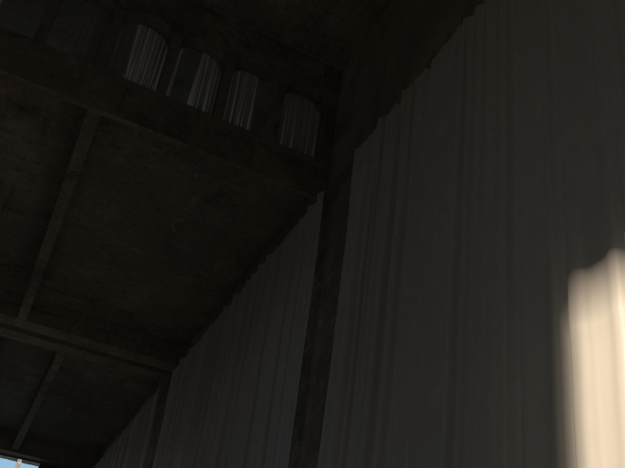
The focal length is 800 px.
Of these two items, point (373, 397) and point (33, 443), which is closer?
point (373, 397)

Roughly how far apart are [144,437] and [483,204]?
13428mm

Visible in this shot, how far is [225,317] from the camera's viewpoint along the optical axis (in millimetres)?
15048

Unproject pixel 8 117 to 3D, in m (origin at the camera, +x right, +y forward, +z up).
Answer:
(-4.60, 12.65, 1.73)

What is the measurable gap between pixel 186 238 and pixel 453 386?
350 inches

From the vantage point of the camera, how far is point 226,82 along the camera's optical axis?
12672 mm

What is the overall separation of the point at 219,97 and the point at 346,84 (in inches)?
89.1

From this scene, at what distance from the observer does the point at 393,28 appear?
12.2 meters

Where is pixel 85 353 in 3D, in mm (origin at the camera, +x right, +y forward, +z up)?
(-5059, 17937, -2674)

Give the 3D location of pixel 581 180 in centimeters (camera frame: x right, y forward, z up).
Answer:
(203, 603, 40)

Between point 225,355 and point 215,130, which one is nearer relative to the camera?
point 215,130

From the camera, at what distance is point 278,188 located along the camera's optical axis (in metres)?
13.2

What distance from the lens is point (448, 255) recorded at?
24.4ft

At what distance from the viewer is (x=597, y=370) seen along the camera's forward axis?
200 inches

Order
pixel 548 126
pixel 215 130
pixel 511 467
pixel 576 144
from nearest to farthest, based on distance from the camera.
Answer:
pixel 511 467 < pixel 576 144 < pixel 548 126 < pixel 215 130

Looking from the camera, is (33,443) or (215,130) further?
(33,443)

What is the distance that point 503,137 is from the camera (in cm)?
735

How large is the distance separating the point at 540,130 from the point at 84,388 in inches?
668

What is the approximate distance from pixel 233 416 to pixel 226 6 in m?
6.48

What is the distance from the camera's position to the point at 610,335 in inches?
200

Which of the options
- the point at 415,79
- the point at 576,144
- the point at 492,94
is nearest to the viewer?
the point at 576,144

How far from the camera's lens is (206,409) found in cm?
1407

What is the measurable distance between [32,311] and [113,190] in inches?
190
